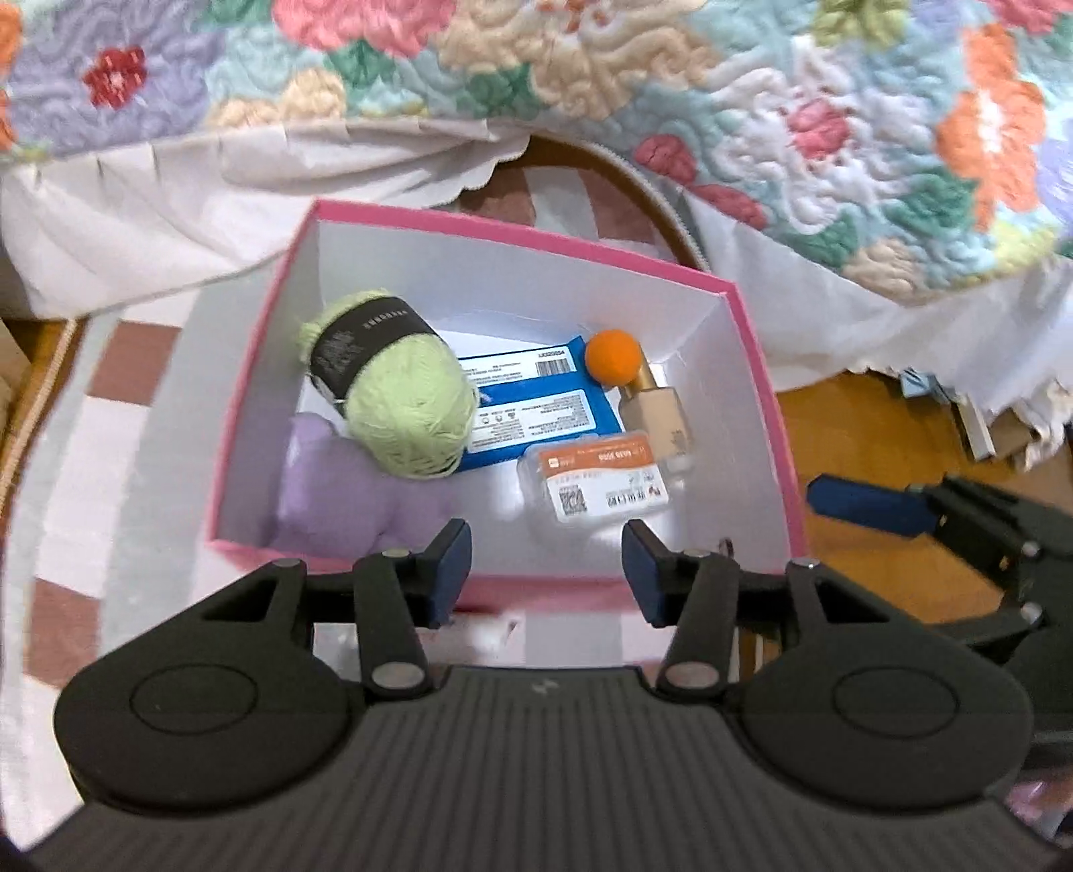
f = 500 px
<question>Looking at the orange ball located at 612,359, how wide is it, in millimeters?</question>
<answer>40mm.</answer>
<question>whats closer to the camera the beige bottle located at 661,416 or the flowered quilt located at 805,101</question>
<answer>The flowered quilt.</answer>
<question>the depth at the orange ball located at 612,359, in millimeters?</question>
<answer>335mm.</answer>
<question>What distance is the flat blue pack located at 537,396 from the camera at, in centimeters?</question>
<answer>33.6cm.</answer>
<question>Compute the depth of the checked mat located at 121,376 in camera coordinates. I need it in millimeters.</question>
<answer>263mm.</answer>
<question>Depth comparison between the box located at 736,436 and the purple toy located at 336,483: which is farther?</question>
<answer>The box.</answer>
